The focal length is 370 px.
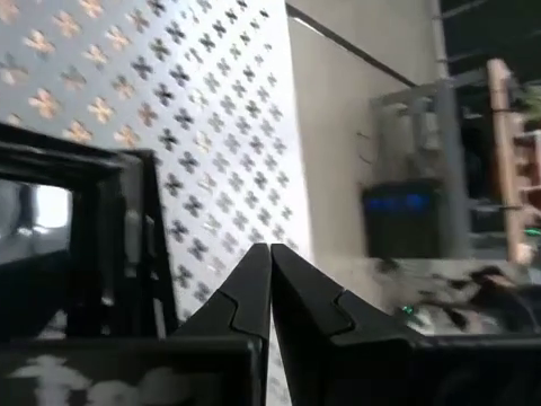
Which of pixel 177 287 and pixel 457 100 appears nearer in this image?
pixel 177 287

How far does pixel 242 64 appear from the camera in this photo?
0.161 meters

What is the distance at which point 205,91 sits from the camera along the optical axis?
143 millimetres

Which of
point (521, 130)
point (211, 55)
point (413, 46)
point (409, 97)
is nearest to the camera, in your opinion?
point (211, 55)

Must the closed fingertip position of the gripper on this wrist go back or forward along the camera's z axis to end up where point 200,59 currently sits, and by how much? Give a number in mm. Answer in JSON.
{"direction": "forward", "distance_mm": 32}

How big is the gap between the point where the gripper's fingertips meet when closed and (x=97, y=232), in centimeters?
5.8

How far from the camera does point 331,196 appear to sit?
6.941 feet

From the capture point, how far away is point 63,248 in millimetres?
106

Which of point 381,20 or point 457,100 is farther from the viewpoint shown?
point 381,20

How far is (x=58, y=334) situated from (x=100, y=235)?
0.031m

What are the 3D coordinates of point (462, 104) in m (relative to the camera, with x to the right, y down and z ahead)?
(1.186, -0.613, 2.365)

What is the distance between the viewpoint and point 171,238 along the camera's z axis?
0.413 ft

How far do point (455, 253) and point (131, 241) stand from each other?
243.9 centimetres

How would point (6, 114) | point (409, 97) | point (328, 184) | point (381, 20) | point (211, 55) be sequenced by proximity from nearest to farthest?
1. point (6, 114)
2. point (211, 55)
3. point (328, 184)
4. point (409, 97)
5. point (381, 20)

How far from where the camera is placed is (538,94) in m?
2.118

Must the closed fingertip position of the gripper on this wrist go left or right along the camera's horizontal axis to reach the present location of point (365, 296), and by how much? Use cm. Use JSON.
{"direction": "right", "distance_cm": 58.2}

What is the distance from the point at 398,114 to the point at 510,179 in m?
0.849

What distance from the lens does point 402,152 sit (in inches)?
105.46

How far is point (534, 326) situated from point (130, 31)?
283.2cm

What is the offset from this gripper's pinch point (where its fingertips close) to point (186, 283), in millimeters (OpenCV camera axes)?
(-32, 10, 19)

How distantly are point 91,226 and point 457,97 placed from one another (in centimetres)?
263.4

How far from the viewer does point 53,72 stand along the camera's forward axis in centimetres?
9.7

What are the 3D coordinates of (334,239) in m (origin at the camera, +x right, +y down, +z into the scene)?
(0.351, 0.205, 2.096)

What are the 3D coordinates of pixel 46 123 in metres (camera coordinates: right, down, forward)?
(-0.061, -0.022, 0.095)

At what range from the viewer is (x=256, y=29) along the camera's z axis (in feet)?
0.558

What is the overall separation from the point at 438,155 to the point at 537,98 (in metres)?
0.569

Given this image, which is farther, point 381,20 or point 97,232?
point 381,20
